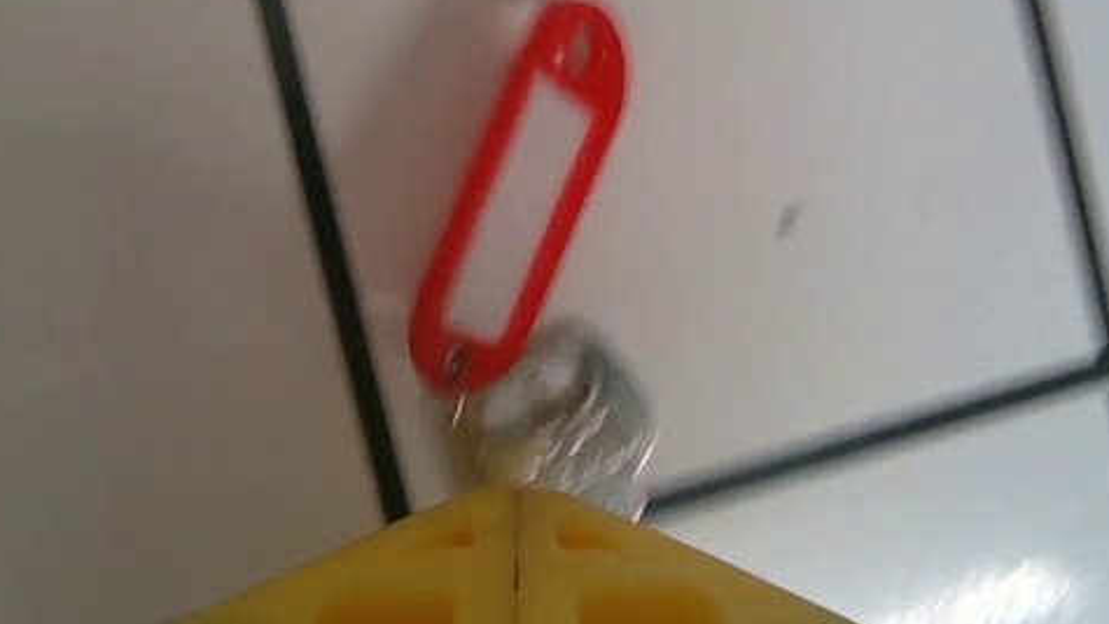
Estimate the physical length of the small red-tagged key at pixel column 547, row 134 from the picture. (in centimeters) A rough figure will do. Digits only. Answer: 5
Is the breadth of the small red-tagged key at pixel column 547, row 134 smaller than 4 cm? Answer yes or no. Answer: yes
What's the depth to the small red-tagged key at pixel column 547, row 134? (in centimeters) A rough figure will do. Digits only. Answer: 12
